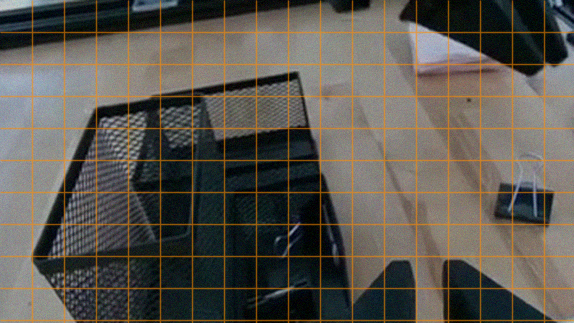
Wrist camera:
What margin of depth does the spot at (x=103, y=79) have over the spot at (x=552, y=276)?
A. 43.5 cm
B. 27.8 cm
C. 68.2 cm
B
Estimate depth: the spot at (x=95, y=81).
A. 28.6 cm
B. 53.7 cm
B
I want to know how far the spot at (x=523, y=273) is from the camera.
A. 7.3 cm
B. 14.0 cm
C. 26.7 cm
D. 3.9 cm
C
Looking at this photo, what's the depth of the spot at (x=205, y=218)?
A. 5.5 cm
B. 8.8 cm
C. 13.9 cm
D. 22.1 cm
D
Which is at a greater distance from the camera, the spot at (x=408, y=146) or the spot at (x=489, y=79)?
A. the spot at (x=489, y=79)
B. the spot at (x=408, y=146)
A
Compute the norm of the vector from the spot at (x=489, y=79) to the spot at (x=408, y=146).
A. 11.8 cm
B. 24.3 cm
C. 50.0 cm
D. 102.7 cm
A
